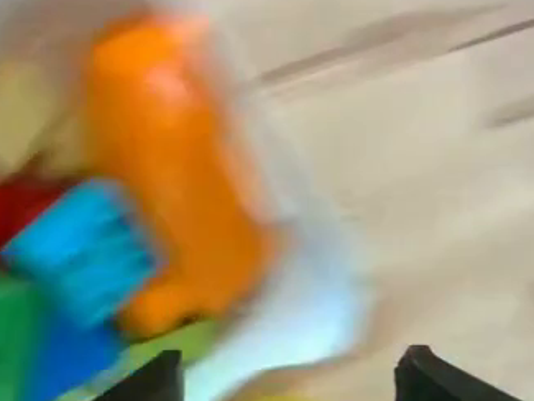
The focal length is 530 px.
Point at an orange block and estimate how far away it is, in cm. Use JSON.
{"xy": [178, 163], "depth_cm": 15.1}
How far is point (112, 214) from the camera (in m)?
0.159
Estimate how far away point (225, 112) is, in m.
0.152
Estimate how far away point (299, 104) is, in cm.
23.6
